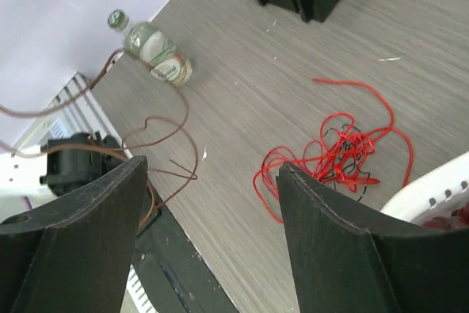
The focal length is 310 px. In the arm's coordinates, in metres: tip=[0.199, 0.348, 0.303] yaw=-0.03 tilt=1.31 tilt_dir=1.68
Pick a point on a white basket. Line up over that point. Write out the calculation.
White basket: at (436, 194)
Where the gripper would land: (317, 223)
Error right in the picture: about 0.108 m
Error up in the picture: about 0.001 m
Picture right, in the arm's axes = (cos(yaw), sin(yaw)) = (cos(-0.03), sin(-0.03)) = (1.000, -0.030)
Picture up, in the arm's axes = (-sin(yaw), cos(yaw)) = (0.030, 1.000)
Move = error right * picture right + error up * picture up = 0.108 * (1.000, -0.030) + 0.001 * (0.030, 1.000) = (0.108, -0.002) m
Target = tip + move = (0.199, 0.348) + (0.108, -0.002) = (0.307, 0.346) m
Length of the move = sqrt(0.108^2 + (-0.002)^2) = 0.108 m
Lined up before the move (within 0.02 m)? 0.108 >= 0.02, so no
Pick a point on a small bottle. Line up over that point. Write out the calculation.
Small bottle: at (146, 41)
Where the gripper would land: (317, 223)
Error right in the picture: about -0.193 m
Error up in the picture: about 0.254 m
Picture right, in the arm's axes = (cos(yaw), sin(yaw)) = (cos(-0.03), sin(-0.03)) = (1.000, -0.030)
Picture up, in the arm's axes = (-sin(yaw), cos(yaw)) = (0.030, 1.000)
Move = error right * picture right + error up * picture up = -0.193 * (1.000, -0.030) + 0.254 * (0.030, 1.000) = (-0.185, 0.260) m
Target = tip + move = (0.199, 0.348) + (-0.185, 0.260) = (0.014, 0.608) m
Length of the move = sqrt((-0.185)^2 + 0.260^2) = 0.319 m
Lined up before the move (within 0.02 m)? 0.319 >= 0.02, so no
